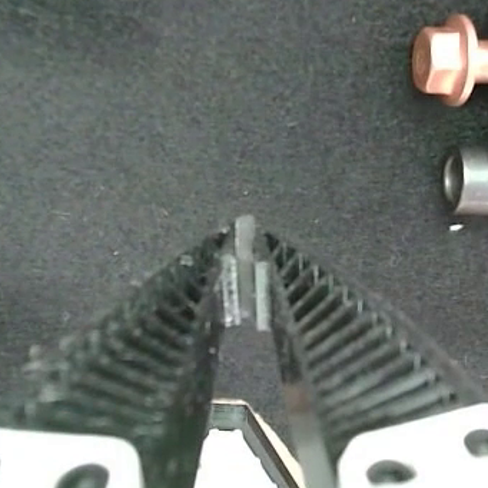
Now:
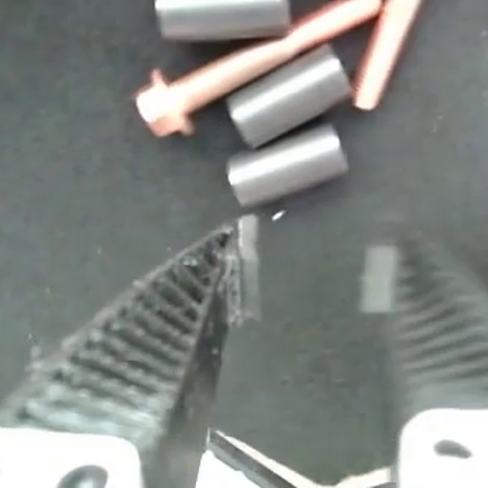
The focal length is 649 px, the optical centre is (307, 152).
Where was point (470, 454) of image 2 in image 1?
on the gripper
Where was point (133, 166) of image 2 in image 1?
[341, 114]
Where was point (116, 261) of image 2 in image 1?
[260, 209]
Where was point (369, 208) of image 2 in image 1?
out of view
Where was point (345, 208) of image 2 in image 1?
out of view
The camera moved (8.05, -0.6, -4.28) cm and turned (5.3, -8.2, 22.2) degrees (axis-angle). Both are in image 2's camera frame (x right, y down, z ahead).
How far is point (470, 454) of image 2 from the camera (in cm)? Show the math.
Same point in image 1: it moves with the camera, so can't triangulate
Depth ≈ 7.3 cm
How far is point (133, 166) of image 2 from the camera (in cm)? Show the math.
Same point in image 1: (341, 114)
Lens distortion: small
Corrected for the turn = (341, 114) rotated by (-5.3, 8.2, -22.2) degrees = (427, 144)
Shift in x = 427 - 133 = 294 px
Pixels from centre = 427 - 307 = 120 px
Depth = (focal length × move right - pixels from centre × move ahead) / shift = (649 × 8.05 - 120 × (-4.28)) / 294 = (5224.45 - (-513.6)) / 294 = 5738.05 / 294 = 19.5 cm
